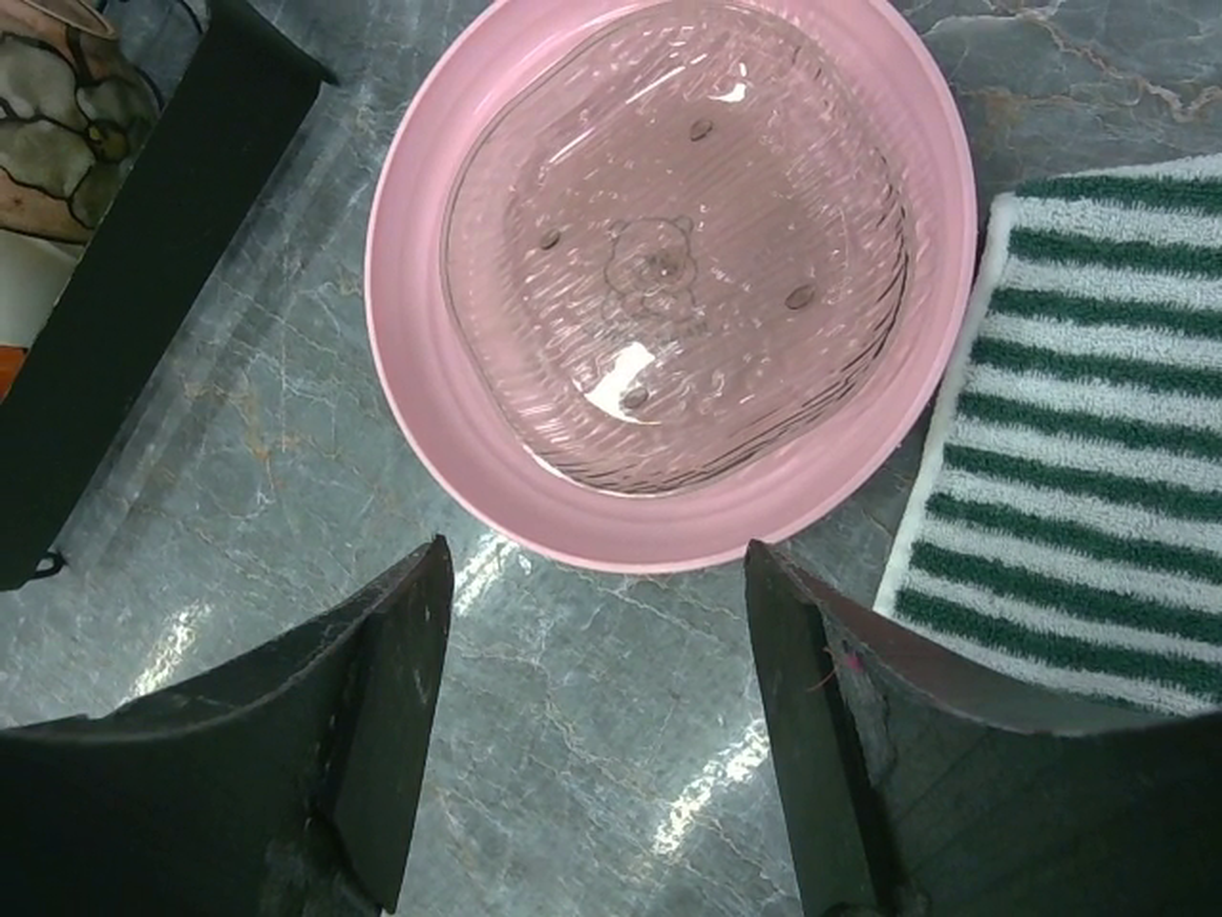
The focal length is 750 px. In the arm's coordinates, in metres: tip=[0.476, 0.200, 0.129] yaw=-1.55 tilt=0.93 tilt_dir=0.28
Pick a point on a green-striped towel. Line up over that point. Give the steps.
Green-striped towel: at (1058, 553)
Going straight down, the gripper lands at: (695, 531)
Error right in the picture ≈ 0.102 m
Error up in the picture ≈ -0.006 m
Picture right, in the arm's axes = (cos(yaw), sin(yaw)) = (cos(-1.55), sin(-1.55)) = (0.021, -1.000)
Picture up, in the arm's axes = (-sin(yaw), cos(yaw)) = (1.000, 0.021)
Move = error right * picture right + error up * picture up = 0.102 * (0.021, -1.000) + (-0.006) * (1.000, 0.021) = (-0.004, -0.102) m
New position = tip + move = (0.476, 0.200) + (-0.004, -0.102) = (0.472, 0.098) m
Distance to move = sqrt((-0.004)^2 + (-0.102)^2) = 0.102 m
Lined up before the move (within 0.02 m)? 0.102 >= 0.02, so no
